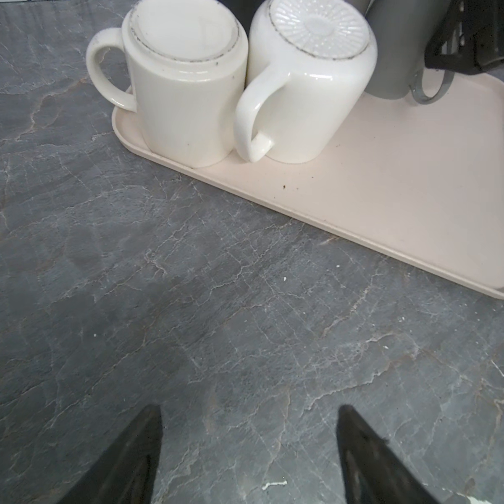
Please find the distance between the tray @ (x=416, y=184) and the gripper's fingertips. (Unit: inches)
approx. 10.4 in
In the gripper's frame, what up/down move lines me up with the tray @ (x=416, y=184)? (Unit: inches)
1.0 in up
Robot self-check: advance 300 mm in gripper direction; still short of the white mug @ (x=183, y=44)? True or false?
false
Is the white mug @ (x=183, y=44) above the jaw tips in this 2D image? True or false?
true
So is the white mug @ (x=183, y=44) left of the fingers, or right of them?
left
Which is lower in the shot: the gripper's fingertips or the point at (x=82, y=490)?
the point at (x=82, y=490)
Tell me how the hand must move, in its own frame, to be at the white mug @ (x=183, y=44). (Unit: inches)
1.5 in left / 4.7 in up / 6.0 in forward
